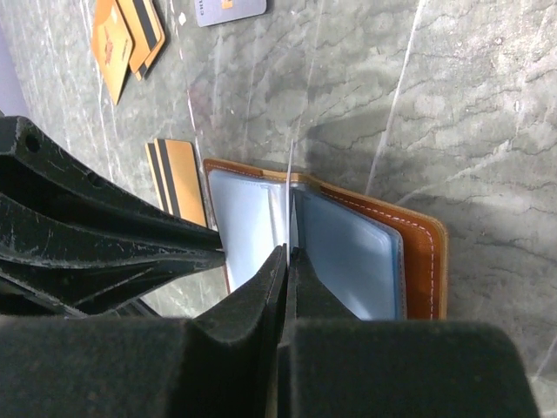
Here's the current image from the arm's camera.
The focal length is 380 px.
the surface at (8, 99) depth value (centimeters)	60.0
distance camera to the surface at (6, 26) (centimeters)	54.5
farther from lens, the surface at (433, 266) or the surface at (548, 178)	surface at (433, 266)
